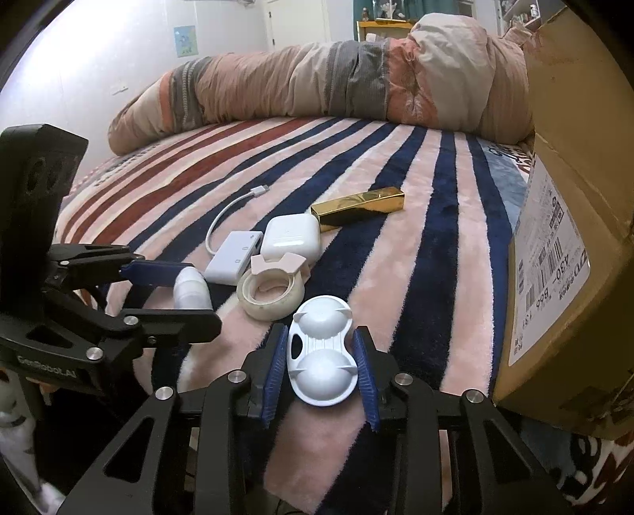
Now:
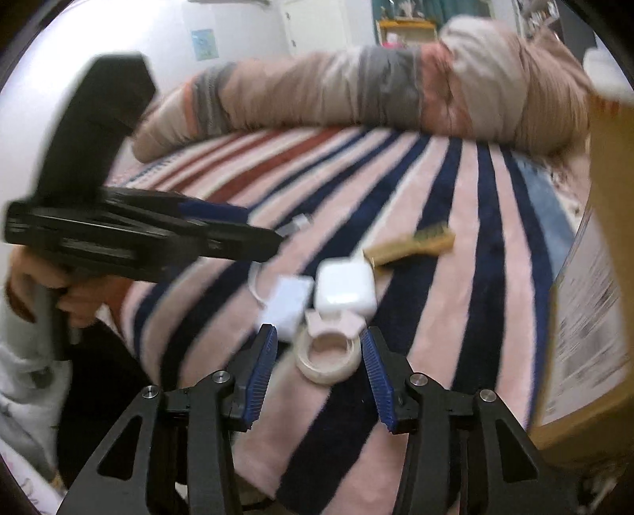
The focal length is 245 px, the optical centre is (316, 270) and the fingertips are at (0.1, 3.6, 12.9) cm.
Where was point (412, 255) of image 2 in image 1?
[360, 211]
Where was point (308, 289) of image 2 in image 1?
[255, 239]
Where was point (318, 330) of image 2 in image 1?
[260, 270]
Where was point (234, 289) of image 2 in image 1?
[190, 246]
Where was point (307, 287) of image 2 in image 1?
[255, 238]
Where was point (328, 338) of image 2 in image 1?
[271, 279]
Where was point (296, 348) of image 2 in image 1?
[240, 288]
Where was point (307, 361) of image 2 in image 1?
[249, 297]
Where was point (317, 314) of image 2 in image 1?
[261, 257]
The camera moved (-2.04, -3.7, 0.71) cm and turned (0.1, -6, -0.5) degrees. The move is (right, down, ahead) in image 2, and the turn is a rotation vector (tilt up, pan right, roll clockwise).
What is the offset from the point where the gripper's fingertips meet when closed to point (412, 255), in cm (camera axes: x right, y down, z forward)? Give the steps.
In image 1: (360, 211)
Lens distortion: small
With the camera's turn undone = (360, 211) rotated by (-0.1, 6, 0.5) degrees = (388, 210)
Shift in y = 210 - 255 = -45 px
Pixels from centre = 210 - 270 = -60 px
Depth = (focal length · move down - pixels from centre · move ahead) / shift = (245 · (-3.7) - (-60) · 0.71) / (-45) = (-906.5 - (-42.6)) / (-45) = -863.9 / (-45) = 19.2 cm
Right of the camera ≈ 8.0 cm
Down from the camera ≈ -1.2 cm
Offset = (right, down, depth) - fingertips = (8.0, -1.2, 19.2) - (0.1, 3.6, 12.9) = (7.9, -4.8, 6.3) cm
Between the fingers? no
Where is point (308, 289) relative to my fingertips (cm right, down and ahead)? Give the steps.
In image 1: (255, 239)
Lens distortion: small
With the camera's turn undone = (255, 239) rotated by (-0.1, 6, 0.5) degrees = (282, 240)
Shift in y = 240 - 289 = -49 px
Pixels from centre = 240 - 270 = -30 px
Depth = (focal length · move down - pixels from centre · move ahead) / shift = (245 · (-3.7) - (-30) · 0.71) / (-49) = (-906.5 - (-21.3)) / (-49) = -885.2 / (-49) = 18.1 cm
Right of the camera = (x - centre x) · depth / focal length = (308 - 316) · 18.1 / 245 = -0.6 cm
Down from the camera = (y - centre y) · depth / focal length = (289 - 270) · 18.1 / 245 = 1.4 cm
Offset = (right, down, depth) - fingertips = (-0.6, 1.4, 18.1) - (0.1, 3.6, 12.9) = (-0.7, -2.2, 5.2) cm
Between the fingers? no
